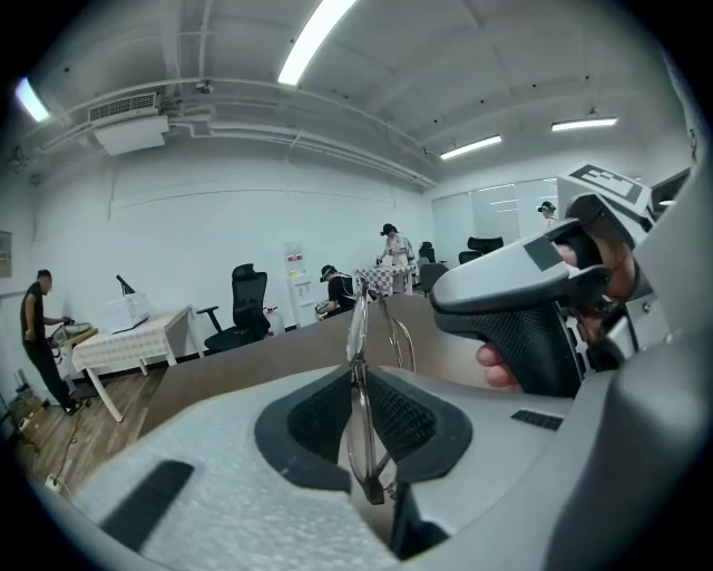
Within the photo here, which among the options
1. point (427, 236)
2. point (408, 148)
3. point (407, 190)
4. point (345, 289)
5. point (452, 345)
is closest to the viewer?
point (452, 345)

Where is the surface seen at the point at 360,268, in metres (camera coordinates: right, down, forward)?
(0.080, -0.268, 3.109)

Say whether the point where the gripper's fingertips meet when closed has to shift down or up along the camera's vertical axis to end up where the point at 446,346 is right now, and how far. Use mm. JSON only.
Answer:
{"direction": "down", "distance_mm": 136}

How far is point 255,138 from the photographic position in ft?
5.142

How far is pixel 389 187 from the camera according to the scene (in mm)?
3543

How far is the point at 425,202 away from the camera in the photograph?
4.346m

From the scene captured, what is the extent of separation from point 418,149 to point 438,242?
2.429 meters

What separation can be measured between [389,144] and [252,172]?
2.942m

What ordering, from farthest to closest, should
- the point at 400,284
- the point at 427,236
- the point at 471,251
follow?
1. the point at 427,236
2. the point at 400,284
3. the point at 471,251

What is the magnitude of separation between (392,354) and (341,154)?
297.0 cm

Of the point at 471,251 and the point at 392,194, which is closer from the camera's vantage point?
the point at 471,251

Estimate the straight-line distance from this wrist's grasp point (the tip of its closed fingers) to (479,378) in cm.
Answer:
36.6

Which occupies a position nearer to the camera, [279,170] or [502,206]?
[279,170]

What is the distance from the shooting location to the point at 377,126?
2510mm

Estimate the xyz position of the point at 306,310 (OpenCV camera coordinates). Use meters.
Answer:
(-0.692, 0.394, 2.303)

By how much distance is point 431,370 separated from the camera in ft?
1.190

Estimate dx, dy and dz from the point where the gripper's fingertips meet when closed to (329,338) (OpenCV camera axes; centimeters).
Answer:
(-10.6, 15.0, 48.3)

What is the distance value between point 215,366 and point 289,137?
8.658 ft

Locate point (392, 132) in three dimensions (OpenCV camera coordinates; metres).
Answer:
(0.753, -3.101, 2.747)

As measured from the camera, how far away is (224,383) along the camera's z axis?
0.353m

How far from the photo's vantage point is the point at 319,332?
2.115ft

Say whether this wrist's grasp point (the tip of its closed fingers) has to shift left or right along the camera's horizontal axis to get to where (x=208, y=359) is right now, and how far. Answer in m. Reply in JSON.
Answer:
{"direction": "left", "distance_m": 0.533}

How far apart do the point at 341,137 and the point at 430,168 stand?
2813 mm

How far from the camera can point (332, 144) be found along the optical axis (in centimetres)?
205.8

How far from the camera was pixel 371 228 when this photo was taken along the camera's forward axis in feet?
10.644

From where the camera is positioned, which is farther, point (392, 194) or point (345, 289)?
point (392, 194)

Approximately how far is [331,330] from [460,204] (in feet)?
14.994
